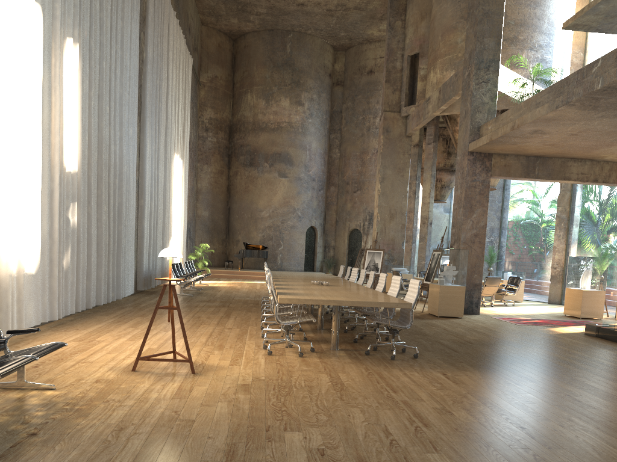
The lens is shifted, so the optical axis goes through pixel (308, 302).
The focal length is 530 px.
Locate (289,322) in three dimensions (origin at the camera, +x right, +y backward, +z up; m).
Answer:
(-0.24, -6.59, -0.25)

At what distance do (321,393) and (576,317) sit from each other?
429 inches

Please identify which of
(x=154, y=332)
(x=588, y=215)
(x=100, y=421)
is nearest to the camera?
(x=100, y=421)

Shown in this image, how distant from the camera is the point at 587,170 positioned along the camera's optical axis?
12720 mm

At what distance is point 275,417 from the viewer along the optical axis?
416 cm

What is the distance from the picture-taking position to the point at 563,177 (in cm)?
1269

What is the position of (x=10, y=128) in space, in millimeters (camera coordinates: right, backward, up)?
(-3566, -6338, 2087)

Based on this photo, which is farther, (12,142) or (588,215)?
(588,215)

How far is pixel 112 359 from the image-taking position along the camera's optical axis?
5940mm

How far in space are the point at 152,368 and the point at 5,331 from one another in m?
2.28

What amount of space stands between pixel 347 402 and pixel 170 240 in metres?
14.3

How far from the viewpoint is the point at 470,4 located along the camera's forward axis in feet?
41.4

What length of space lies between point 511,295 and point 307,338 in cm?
1019

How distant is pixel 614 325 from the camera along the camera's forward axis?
10.1 meters

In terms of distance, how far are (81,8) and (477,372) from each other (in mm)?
8324

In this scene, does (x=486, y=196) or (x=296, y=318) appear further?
(x=486, y=196)

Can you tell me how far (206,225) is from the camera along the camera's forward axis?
2576 centimetres

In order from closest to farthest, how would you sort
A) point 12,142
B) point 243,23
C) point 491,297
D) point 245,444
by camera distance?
point 245,444, point 12,142, point 491,297, point 243,23

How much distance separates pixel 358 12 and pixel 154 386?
2227 cm

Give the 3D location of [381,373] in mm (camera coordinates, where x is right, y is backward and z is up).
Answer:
(815, -5895, -796)

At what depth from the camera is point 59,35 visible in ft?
25.2

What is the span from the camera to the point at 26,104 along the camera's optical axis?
22.5 feet

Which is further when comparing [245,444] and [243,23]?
[243,23]
